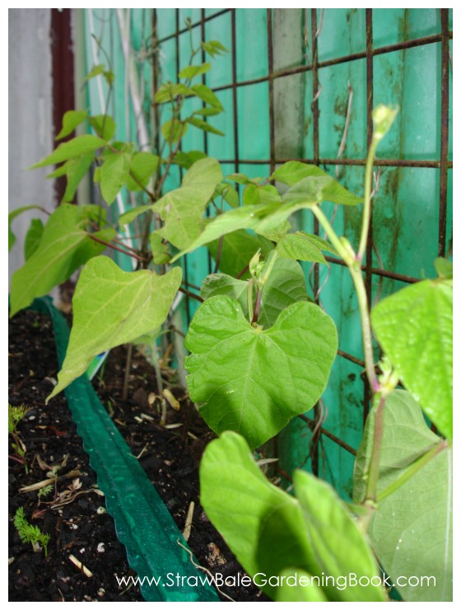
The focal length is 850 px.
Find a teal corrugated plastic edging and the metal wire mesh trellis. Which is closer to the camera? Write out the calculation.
Teal corrugated plastic edging: pixel (128, 493), depth ≈ 70.0 cm
Metal wire mesh trellis: pixel (331, 130), depth ≈ 77.2 cm
Depths: 70.0 < 77.2
Answer: teal corrugated plastic edging
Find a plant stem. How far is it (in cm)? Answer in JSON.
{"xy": [365, 322], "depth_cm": 47.9}
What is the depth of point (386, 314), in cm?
45.8
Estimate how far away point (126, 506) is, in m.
0.683
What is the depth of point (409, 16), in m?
0.671
